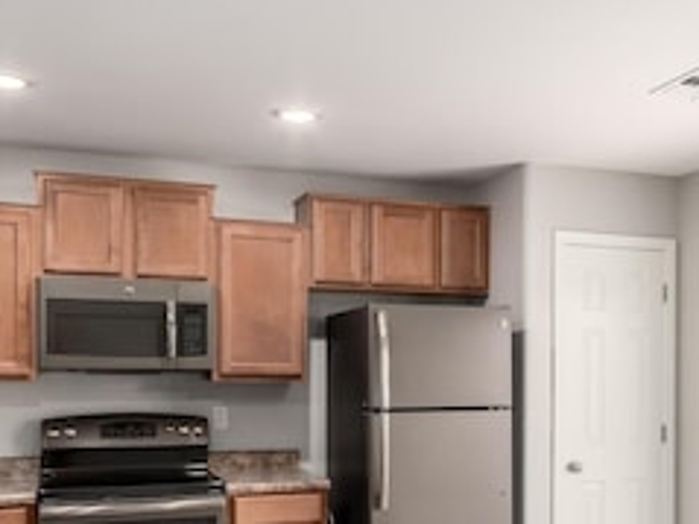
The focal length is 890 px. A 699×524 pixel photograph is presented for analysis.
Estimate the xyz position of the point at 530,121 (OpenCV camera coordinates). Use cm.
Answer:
(77, -58, 374)

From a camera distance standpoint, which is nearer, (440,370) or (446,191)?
(440,370)

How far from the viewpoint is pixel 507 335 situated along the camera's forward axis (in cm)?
420

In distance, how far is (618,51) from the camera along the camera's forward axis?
2.90 m

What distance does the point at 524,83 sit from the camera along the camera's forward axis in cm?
326

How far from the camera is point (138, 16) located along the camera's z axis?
2800 millimetres

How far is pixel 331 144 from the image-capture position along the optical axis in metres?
4.21

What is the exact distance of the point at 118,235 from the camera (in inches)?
167

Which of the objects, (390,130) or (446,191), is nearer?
(390,130)

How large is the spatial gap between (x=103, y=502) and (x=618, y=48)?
269cm

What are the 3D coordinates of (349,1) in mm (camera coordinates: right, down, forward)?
(14, -722, 2616)

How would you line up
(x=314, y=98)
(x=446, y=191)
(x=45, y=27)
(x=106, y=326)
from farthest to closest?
(x=446, y=191) → (x=106, y=326) → (x=314, y=98) → (x=45, y=27)

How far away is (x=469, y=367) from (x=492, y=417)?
27 cm

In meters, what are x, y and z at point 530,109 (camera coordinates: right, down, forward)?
(0.74, -0.60, 3.57)

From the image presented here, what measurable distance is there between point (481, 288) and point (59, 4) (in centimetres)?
264

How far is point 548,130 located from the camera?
12.7 feet

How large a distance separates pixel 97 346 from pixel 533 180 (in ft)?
7.27

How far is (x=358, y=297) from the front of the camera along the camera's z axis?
188 inches

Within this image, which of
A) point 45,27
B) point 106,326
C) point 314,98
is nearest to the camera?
point 45,27

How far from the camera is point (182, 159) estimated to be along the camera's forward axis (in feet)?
15.2

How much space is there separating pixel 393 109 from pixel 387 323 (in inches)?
38.6

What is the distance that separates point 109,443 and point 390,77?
7.15 feet
